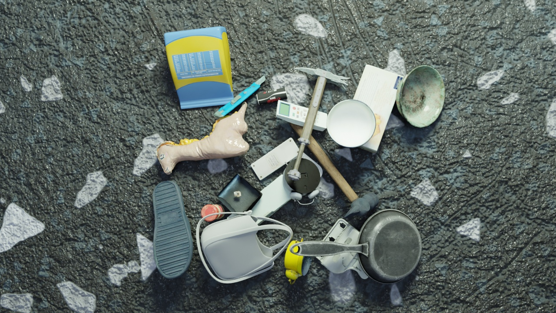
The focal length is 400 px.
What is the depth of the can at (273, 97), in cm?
108.3
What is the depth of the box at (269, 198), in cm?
106.1
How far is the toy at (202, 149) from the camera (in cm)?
108.7
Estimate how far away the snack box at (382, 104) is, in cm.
104.4
